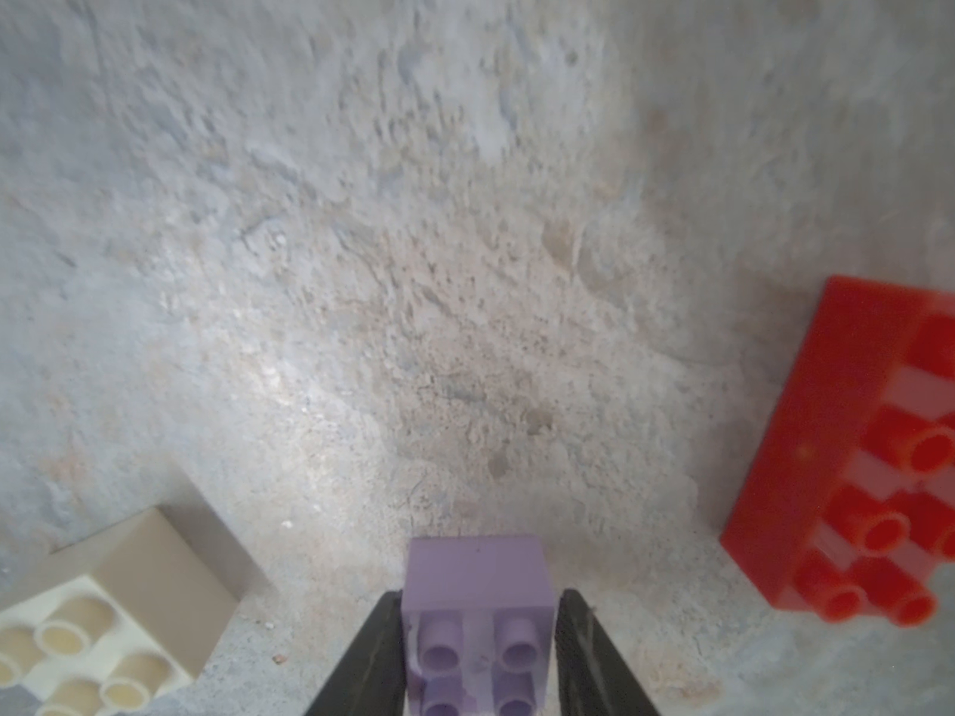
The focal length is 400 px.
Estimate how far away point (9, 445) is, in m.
0.09
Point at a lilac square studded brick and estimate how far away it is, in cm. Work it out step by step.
Pixel: (477, 594)
Endpoints: (403, 625), (553, 625)
Span in pixels = 553 − 403 = 150 px
Real span ≈ 3.1 cm
Distance from the camera = focal length × real span ÷ span in pixels = 400 × 3.1 ÷ 150 = 8.3 cm
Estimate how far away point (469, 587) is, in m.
0.09
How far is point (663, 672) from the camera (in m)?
0.12
